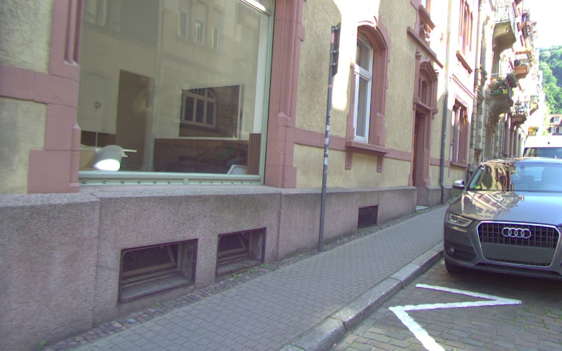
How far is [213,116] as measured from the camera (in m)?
7.77

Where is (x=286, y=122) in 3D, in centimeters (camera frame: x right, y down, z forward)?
(9, -69, 529)

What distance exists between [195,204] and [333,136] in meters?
3.03

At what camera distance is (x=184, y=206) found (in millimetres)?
3827

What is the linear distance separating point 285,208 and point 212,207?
128cm

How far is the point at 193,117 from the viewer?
8.15 meters

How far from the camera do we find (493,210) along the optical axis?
14.4 ft

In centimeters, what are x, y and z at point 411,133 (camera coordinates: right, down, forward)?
(321, -98, 943)

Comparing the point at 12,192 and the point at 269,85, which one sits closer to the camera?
the point at 12,192

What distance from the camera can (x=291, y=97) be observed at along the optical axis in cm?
529

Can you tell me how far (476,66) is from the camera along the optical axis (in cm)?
1465

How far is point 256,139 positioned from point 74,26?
112 inches

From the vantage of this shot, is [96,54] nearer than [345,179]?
No

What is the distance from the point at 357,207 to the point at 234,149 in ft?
7.91

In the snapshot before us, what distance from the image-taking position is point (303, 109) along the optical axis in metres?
5.59

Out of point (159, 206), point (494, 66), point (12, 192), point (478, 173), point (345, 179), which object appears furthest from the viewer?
point (494, 66)

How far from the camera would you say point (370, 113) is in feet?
26.2

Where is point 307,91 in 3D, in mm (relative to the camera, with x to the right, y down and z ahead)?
(397, -1181, 5633)

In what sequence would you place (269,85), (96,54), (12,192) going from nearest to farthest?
1. (12,192)
2. (269,85)
3. (96,54)

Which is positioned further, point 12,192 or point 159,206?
point 159,206

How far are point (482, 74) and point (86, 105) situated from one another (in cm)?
1497

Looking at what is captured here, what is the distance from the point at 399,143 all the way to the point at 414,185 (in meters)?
2.52

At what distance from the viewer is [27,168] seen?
2.85m
